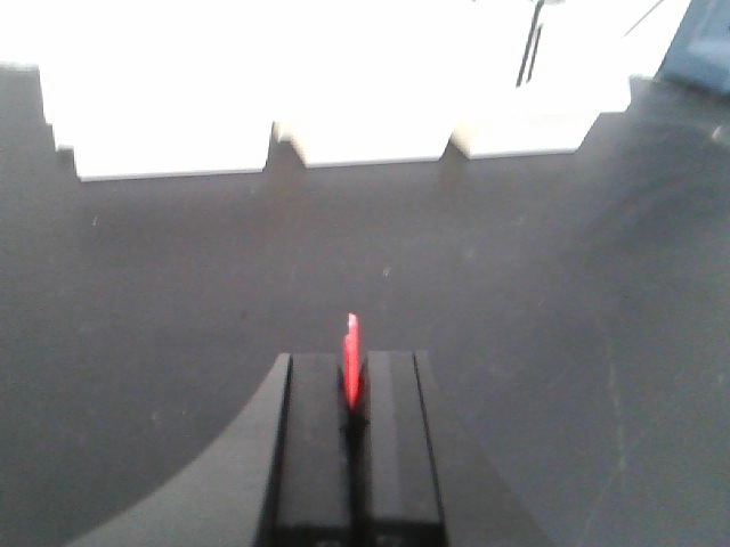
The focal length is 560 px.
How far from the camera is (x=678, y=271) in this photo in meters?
0.405

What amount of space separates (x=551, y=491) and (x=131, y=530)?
0.224 metres

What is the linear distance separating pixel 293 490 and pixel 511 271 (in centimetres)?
31.5

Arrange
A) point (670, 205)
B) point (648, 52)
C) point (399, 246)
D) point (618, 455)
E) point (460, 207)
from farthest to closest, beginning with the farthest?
1. point (648, 52)
2. point (670, 205)
3. point (460, 207)
4. point (399, 246)
5. point (618, 455)

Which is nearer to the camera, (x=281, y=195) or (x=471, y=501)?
(x=471, y=501)

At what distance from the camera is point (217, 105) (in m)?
0.365

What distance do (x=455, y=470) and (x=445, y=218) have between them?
0.342 metres

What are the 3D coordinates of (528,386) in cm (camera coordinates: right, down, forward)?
(9.2, 7.2, 29.4)

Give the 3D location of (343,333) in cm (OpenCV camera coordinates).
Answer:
(-0.4, 4.6, 30.4)

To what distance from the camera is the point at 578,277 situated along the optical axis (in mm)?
380

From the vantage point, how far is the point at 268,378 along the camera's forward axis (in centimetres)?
10.5

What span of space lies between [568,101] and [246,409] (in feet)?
1.521

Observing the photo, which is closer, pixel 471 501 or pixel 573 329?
pixel 471 501

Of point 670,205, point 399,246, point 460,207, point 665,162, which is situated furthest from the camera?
point 665,162

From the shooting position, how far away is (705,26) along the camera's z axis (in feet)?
2.493

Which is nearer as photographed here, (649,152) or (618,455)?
(618,455)

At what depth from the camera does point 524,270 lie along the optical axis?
37.7 centimetres

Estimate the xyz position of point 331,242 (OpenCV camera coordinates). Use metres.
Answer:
(-0.014, -0.004, 0.368)

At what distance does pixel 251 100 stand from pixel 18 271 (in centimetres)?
17.3

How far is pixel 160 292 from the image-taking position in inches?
12.07

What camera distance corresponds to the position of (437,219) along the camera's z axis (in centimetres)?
41.2

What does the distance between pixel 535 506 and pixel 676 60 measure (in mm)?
759

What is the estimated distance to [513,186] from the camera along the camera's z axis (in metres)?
0.472
